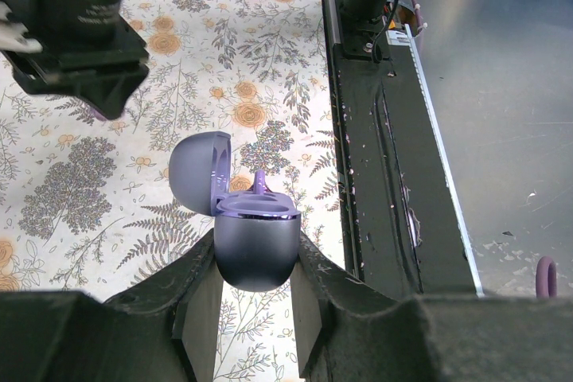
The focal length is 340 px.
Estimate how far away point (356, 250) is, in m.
0.367
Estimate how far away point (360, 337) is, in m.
0.048
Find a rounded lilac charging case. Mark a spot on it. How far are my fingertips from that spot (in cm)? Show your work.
Where the fingertips would meet: at (256, 237), depth ≈ 14.9 cm
Rounded lilac charging case: at (256, 215), depth ≈ 9.7 cm
Forward = object depth - fingertip depth = 9.7 - 14.9 = -5.2 cm
Right of the fingertips ≈ 0.1 cm
Down from the fingertips ≈ -1.3 cm
Straight-line distance = √(forward² + right² + down²) = √((-5.2)² + 0.1² + (-1.3)²) = 5.4 cm
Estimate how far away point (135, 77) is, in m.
0.303
